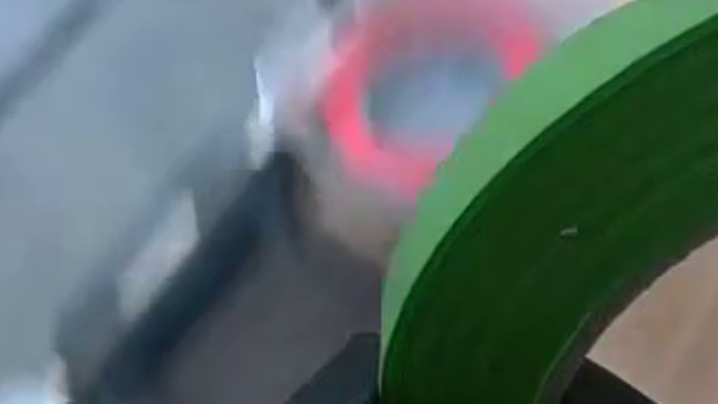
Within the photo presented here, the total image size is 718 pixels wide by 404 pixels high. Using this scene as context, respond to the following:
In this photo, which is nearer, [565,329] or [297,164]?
[565,329]

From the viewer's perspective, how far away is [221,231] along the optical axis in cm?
39.5

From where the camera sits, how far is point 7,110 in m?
1.81

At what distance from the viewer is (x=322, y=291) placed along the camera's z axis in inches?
16.14

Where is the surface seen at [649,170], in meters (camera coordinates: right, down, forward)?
(0.029, -0.003, 0.070)

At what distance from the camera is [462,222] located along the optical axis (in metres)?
0.07

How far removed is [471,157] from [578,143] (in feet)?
0.05

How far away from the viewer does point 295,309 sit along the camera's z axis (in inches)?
16.06

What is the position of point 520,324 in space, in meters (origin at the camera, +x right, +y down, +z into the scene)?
(0.017, 0.013, 0.076)

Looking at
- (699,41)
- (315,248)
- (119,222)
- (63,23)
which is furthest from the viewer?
(63,23)

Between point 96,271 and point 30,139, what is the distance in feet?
1.44

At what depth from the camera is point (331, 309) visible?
15.88 inches

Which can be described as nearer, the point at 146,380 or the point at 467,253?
the point at 467,253

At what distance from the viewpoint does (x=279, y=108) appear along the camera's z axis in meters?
0.39

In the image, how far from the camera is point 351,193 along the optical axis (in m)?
0.44

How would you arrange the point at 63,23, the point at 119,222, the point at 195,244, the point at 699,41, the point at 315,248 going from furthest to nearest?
the point at 63,23 > the point at 119,222 > the point at 315,248 > the point at 195,244 > the point at 699,41

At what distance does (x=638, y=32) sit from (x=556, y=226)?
22 millimetres

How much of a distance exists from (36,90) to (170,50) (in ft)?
1.16

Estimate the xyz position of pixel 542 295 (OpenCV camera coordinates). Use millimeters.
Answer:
(19, 10, 75)

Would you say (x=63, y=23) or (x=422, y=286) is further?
(x=63, y=23)

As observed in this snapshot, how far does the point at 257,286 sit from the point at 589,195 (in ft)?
1.18

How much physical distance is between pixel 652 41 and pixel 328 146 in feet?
1.06

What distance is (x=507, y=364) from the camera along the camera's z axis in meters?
0.08
